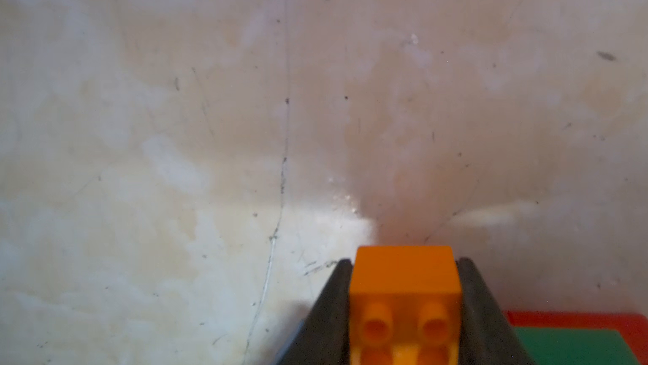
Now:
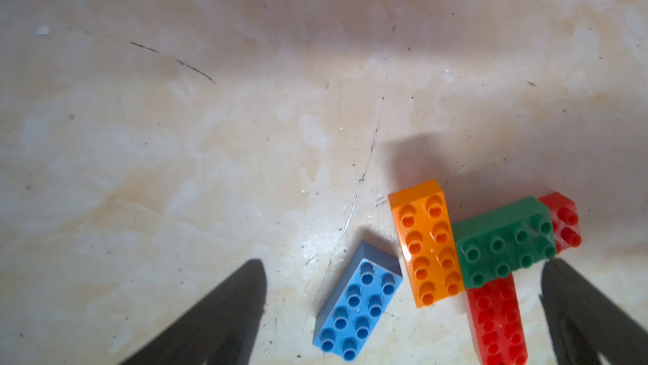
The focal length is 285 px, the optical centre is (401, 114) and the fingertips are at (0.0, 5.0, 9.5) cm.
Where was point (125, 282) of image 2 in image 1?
out of view
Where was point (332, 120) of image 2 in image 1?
[201, 145]
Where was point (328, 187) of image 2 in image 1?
[220, 248]
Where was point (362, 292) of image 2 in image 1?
out of view
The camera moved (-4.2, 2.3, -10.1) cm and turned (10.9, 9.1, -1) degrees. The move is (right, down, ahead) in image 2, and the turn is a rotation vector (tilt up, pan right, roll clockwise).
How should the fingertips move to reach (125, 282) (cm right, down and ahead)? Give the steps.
Same point in image 1: out of view, so can't triangulate
Depth by eye ≈ 17.8 cm
Right of the camera ≈ -17.3 cm
Down from the camera ≈ 9.9 cm
From the fingertips = (right, down, depth) − fingertips = (-17.3, 9.9, 17.8) − (0.0, 5.0, 9.5) = (-17.3, 4.9, 8.3) cm
Between the fingers? no
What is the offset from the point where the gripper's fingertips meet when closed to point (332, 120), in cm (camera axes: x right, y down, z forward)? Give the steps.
Same point in image 1: (201, 145)
Lens distortion: small
Corrected for the turn = (201, 145) rotated by (-10.9, -9.1, 1) degrees = (112, 206)
Parallax in x = 112 − 332 = -220 px
Pixels from centre = 112 − 401 = -289 px
Depth = (focal length × move right − pixels from centre × move ahead) / parallax = (285 × (-4.2) − (-289) × (-10.1)) / (-220) = (-1197 − 2918.9) / (-220) = -4115.9 / (-220) = 18.7 cm
Right of the camera = (x − centre x) × depth / focal length = (332 − 401) × 18.7 / 285 = -4.5 cm
Down from the camera = (y − centre y) × depth / focal length = (120 − 114) × 18.7 / 285 = 0.4 cm
From the fingertips = (right, down, depth) − fingertips = (-4.5, 0.4, 18.7) − (0.0, 5.0, 9.5) = (-4.5, -4.6, 9.2) cm
Between the fingers? no
